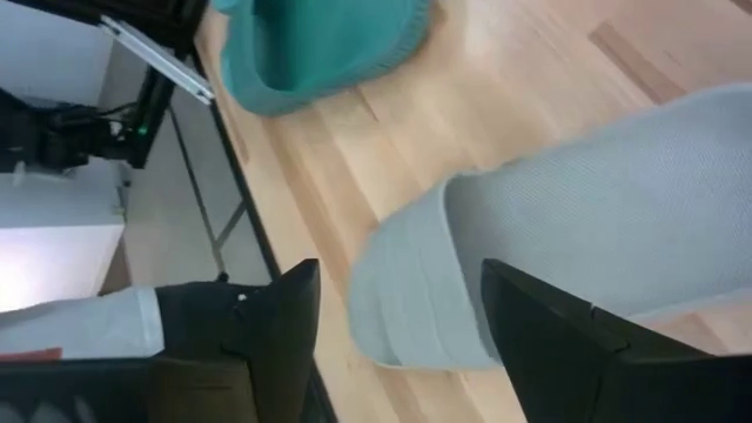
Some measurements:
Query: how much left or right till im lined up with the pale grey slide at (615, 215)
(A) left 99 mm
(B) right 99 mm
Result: (B) right 99 mm
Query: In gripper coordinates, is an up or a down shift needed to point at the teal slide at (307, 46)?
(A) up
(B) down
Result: (A) up
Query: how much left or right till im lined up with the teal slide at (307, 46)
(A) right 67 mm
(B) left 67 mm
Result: (B) left 67 mm
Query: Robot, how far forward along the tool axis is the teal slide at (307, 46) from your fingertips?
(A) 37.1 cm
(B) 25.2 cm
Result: (B) 25.2 cm
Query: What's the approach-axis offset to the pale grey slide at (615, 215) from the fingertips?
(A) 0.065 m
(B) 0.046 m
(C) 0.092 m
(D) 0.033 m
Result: (A) 0.065 m
